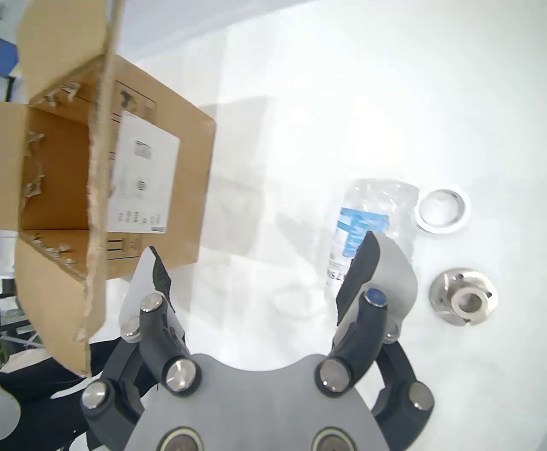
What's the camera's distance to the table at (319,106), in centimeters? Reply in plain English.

That's 26 cm.

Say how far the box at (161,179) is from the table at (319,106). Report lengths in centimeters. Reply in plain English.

Roughly 22 cm.

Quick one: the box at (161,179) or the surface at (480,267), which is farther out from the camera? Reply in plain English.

Farther: the box at (161,179)

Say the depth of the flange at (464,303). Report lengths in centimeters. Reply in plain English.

I'd say 19 cm.

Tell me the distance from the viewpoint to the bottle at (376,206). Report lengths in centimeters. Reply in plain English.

18 cm from the camera.

